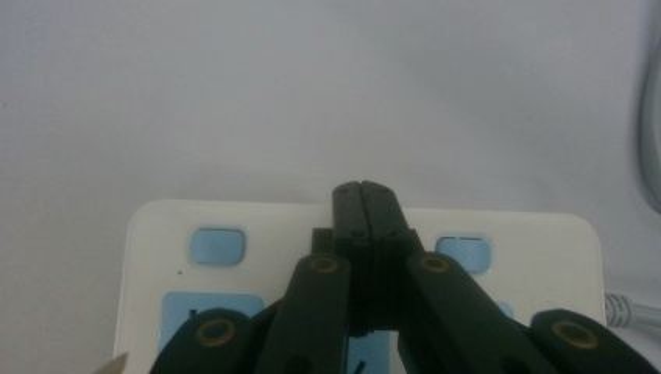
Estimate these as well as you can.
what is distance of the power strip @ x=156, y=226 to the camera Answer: 4.6 inches
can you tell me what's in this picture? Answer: a dark gripper with its fingers together is over a white device with blue parts, lying on a pale surface.
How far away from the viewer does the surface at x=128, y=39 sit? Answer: 6.2 inches
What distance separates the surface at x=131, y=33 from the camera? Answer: 6.2 inches
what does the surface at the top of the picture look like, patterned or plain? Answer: plain, no pattern
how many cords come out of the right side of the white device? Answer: just one
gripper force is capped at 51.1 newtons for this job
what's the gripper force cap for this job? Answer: it's capped at 51.1 newtons.
